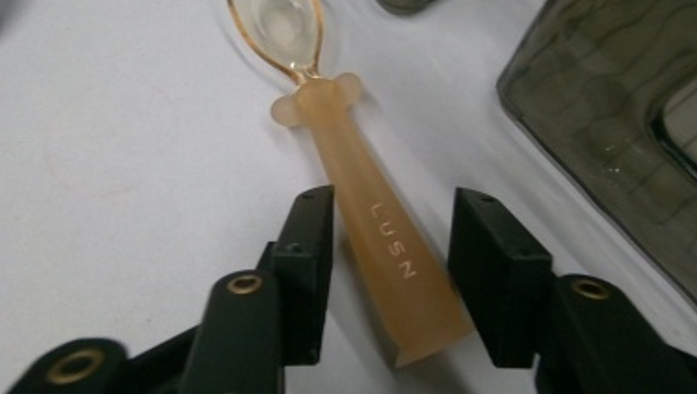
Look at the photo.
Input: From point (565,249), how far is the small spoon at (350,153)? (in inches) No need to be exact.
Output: 3
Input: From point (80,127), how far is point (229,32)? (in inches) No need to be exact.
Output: 2
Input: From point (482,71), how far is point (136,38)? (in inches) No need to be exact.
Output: 5
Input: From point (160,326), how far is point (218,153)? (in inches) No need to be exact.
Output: 2
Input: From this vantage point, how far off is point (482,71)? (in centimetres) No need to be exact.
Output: 13
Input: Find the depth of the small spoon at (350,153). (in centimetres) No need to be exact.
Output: 10
